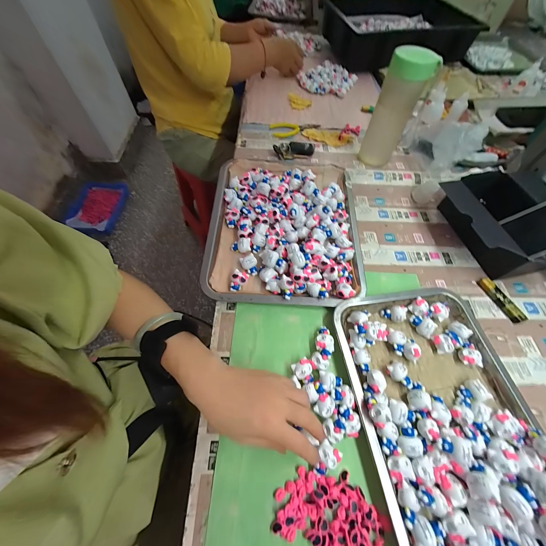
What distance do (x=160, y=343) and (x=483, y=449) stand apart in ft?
1.247

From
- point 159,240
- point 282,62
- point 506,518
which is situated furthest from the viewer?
point 159,240

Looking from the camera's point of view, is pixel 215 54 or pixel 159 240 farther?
pixel 159 240

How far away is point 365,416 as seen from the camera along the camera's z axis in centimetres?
28.8

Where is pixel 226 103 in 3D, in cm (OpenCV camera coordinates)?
(-15.7, -57.3, 80.1)

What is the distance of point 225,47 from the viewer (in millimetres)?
588

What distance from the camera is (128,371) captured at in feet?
1.249

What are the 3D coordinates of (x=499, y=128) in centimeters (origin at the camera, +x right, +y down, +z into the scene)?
(51.4, -32.7, 53.8)

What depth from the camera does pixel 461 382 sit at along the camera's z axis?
0.323m

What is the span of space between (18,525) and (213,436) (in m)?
0.160

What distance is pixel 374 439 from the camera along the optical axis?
27.6 cm

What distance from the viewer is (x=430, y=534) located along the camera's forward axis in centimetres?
23.4

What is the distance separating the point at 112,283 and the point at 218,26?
1.059 metres

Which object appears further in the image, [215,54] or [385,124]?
[215,54]

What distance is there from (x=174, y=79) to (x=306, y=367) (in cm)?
86.3

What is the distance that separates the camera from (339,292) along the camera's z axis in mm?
357

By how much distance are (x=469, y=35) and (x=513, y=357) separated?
992mm

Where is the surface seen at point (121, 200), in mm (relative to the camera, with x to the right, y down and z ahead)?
(-1017, -486, 1591)

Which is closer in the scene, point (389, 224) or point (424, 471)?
point (424, 471)

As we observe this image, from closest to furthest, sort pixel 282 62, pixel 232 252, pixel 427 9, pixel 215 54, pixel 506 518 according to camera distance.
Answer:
pixel 506 518
pixel 232 252
pixel 215 54
pixel 282 62
pixel 427 9

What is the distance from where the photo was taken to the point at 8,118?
1191mm

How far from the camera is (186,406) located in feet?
1.371

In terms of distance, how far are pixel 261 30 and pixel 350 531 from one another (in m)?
1.204
